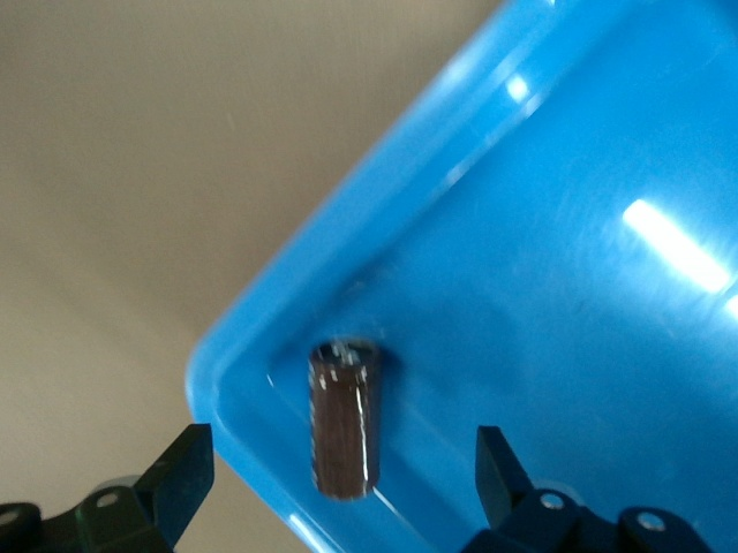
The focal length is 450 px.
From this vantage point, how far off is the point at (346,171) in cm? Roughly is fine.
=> Approx. 17 centimeters.
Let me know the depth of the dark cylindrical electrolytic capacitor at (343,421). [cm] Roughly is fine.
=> Approx. 16 centimeters.
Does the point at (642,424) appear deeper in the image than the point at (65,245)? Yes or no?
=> No.
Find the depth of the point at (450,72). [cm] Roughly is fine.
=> Approx. 13 centimeters.
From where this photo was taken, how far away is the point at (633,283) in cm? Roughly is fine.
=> Approx. 16 centimeters.
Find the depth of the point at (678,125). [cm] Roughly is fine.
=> Approx. 14 centimeters.
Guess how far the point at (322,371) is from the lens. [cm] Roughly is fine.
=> Approx. 16 centimeters.
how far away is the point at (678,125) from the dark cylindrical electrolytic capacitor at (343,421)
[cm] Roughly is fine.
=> Approx. 15 centimeters.
